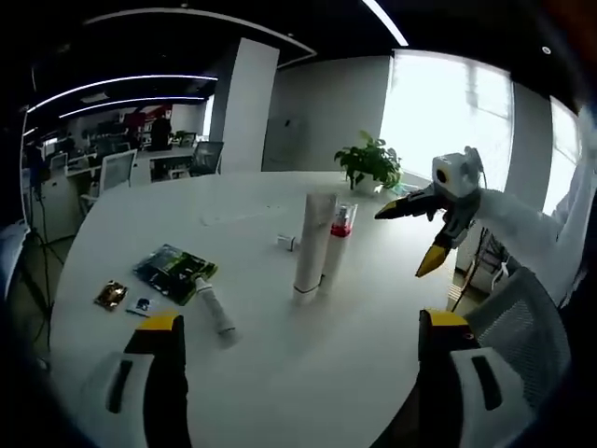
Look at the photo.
Is the potted plant a place that the white tube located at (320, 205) reaches by moving closer to the camera or farther from the camera?
1. farther
2. closer
-> 1. farther
Is a gripper opening of 4.6 cm wide enough to fit around the white tube?
1. Yes
2. No
-> 1. Yes
